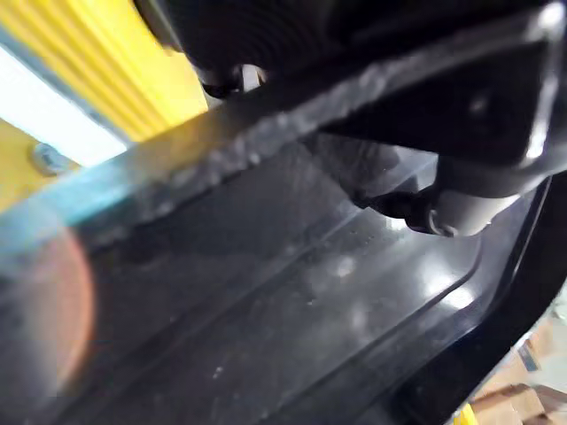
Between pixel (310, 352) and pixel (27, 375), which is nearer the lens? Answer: pixel (27, 375)
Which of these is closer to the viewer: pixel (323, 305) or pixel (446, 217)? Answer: pixel (446, 217)
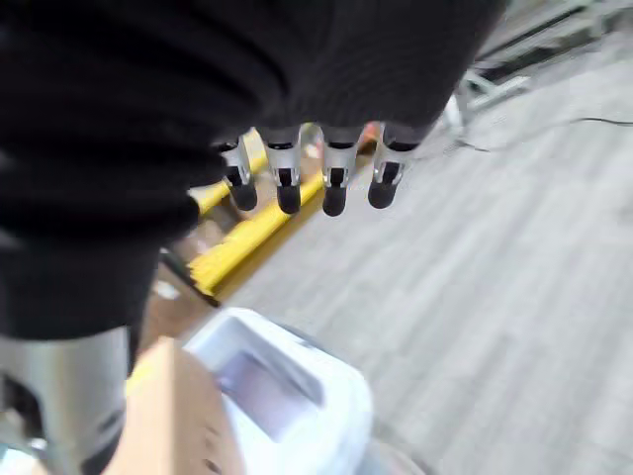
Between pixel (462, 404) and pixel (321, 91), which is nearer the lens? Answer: pixel (321, 91)
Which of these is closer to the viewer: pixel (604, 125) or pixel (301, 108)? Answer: pixel (301, 108)
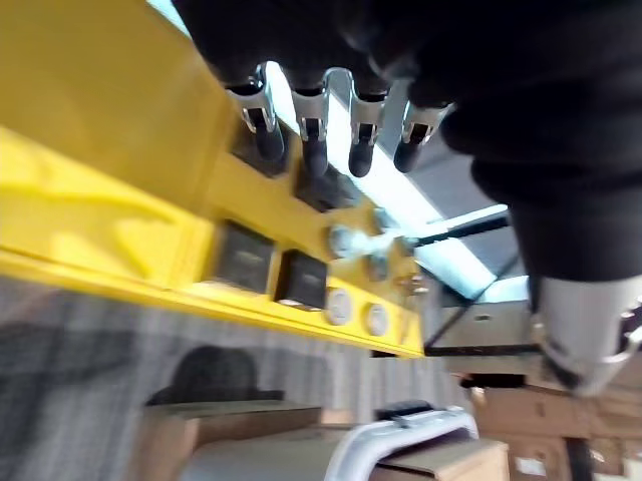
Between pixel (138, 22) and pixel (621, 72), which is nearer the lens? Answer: pixel (621, 72)
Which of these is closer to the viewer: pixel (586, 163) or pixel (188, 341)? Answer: pixel (586, 163)
